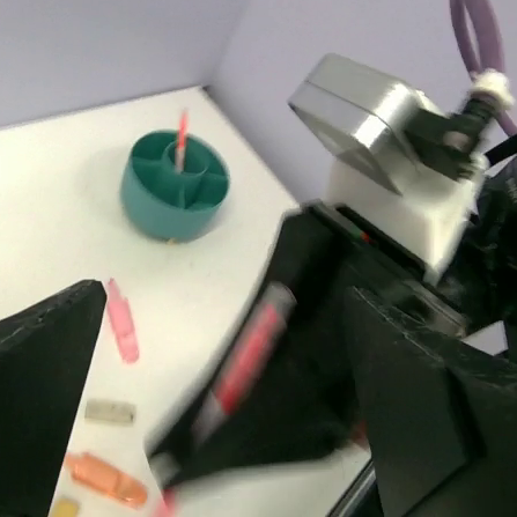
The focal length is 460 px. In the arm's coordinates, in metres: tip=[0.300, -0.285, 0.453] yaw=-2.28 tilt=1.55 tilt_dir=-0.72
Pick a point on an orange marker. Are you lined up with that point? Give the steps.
Orange marker: pixel (91, 471)
Spot straight below the gripper: (62, 497)
Offset right in the image: about 0.022 m
Offset up in the image: about 0.025 m
Image right, in the arm's axes = (cos(yaw), sin(yaw)) = (cos(-2.28), sin(-2.28)) = (-0.651, -0.759)
Image up, in the arm's axes = (-sin(yaw), cos(yaw)) = (0.759, -0.651)
Move = offset right * image right + offset up * image up = 0.022 * (-0.651, -0.759) + 0.025 * (0.759, -0.651) = (0.005, -0.033) m
Goal = tip + move = (0.300, -0.285) + (0.005, -0.033) = (0.305, -0.318) m
Length of the move = sqrt(0.005^2 + (-0.033)^2) = 0.033 m
Lined up (within 0.02 m)? 0.033 >= 0.02, so no
